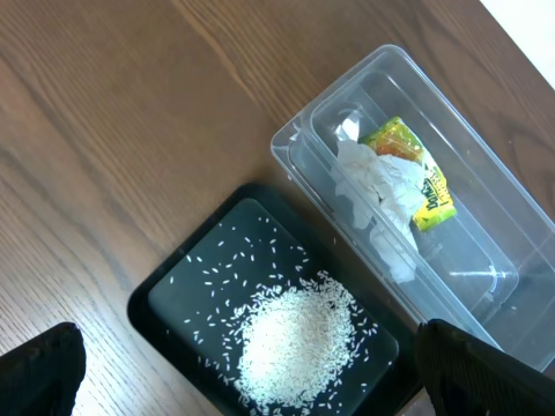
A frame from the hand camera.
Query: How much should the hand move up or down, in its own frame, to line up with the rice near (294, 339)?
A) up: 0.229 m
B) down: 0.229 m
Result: B
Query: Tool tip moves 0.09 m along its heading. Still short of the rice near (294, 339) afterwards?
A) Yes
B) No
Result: A
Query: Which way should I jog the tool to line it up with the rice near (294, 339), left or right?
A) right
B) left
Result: A
